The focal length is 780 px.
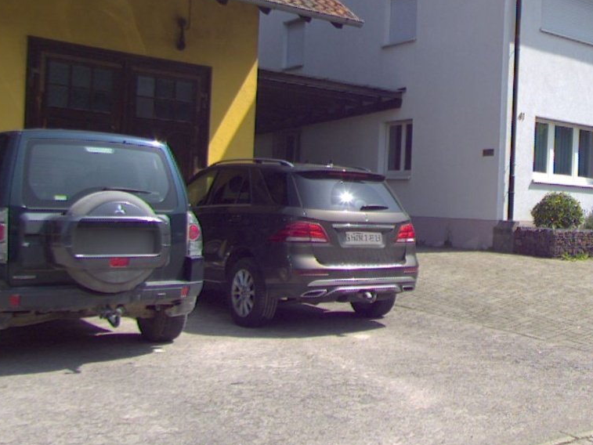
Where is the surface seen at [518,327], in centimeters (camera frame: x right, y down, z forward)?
(250, 115, 852)

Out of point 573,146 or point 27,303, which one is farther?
point 573,146

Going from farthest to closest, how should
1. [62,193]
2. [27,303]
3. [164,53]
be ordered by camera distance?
[164,53]
[62,193]
[27,303]

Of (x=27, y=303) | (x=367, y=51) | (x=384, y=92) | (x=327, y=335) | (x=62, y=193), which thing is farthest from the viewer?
(x=367, y=51)

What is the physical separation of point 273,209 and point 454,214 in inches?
300

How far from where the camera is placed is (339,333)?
27.0 ft

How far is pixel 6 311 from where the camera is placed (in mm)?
6487

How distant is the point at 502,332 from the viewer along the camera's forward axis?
826 cm

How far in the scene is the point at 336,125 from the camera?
1897 centimetres

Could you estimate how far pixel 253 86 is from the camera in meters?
14.1

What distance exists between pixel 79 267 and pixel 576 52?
11835mm

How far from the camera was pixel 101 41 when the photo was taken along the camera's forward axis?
42.1ft

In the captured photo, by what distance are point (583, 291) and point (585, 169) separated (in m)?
6.95

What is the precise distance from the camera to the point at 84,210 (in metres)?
6.35

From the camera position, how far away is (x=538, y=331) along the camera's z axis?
8.25 meters

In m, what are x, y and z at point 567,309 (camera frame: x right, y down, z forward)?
(3.26, 1.02, 8.98)

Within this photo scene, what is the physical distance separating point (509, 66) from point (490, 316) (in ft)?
21.1

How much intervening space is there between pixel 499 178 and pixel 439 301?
187 inches

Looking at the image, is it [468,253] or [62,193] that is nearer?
[62,193]

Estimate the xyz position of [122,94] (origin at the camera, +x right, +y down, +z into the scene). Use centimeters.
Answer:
(-266, -195, 1301)

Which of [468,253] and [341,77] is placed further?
[341,77]

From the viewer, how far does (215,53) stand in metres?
13.8

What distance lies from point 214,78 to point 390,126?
5.07 m
